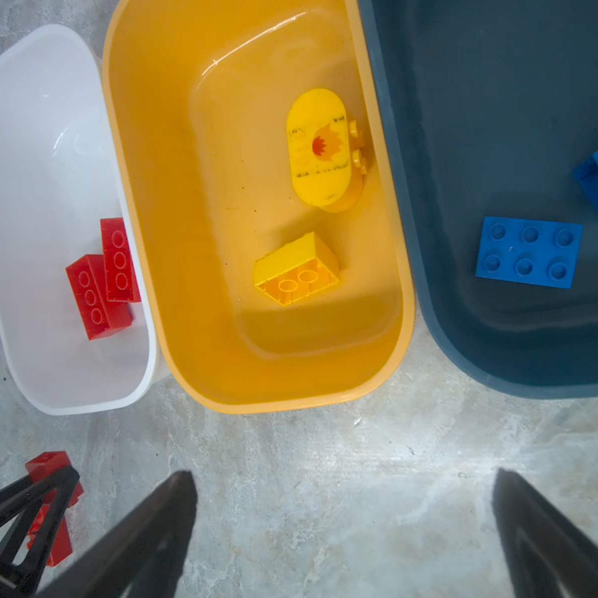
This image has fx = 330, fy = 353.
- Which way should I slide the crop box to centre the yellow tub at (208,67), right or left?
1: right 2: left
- 2: left
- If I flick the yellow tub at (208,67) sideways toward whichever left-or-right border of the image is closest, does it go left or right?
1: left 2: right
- 1: left
